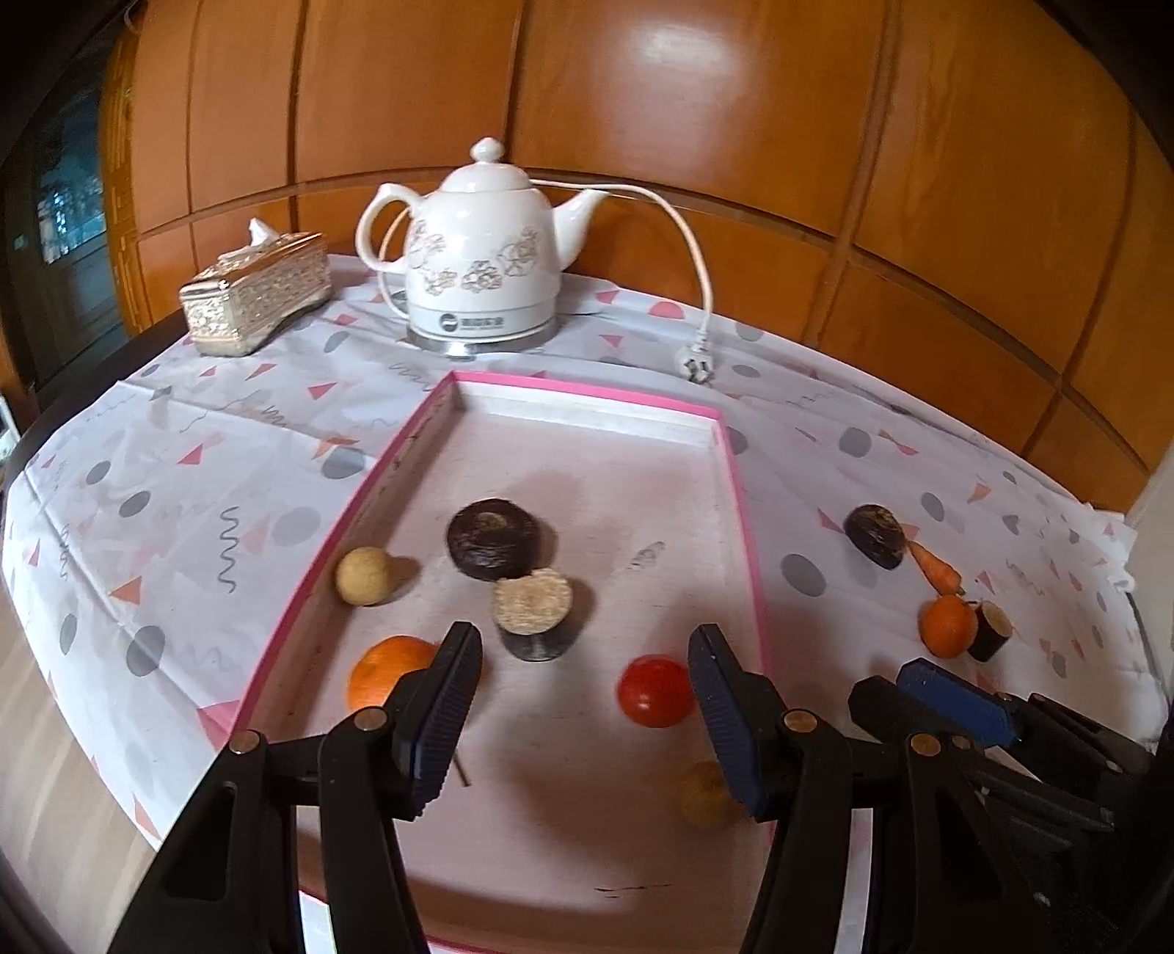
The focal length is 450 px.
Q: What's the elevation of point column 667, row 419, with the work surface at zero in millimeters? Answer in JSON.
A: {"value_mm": 18}
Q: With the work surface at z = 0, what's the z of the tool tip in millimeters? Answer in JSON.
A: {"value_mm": 62}
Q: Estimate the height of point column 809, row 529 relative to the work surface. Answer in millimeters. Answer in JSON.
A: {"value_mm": 0}
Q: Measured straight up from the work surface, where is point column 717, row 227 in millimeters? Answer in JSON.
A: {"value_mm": 125}
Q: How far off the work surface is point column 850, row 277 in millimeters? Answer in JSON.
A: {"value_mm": 118}
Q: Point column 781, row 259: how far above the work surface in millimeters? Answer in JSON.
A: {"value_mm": 110}
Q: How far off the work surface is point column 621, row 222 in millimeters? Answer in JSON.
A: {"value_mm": 106}
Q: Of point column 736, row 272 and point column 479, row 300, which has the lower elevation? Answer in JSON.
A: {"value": "point column 479, row 300"}
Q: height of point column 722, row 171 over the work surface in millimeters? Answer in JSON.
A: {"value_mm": 189}
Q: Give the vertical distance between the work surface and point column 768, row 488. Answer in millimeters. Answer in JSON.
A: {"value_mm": 0}
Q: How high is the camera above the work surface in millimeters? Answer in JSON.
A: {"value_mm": 179}
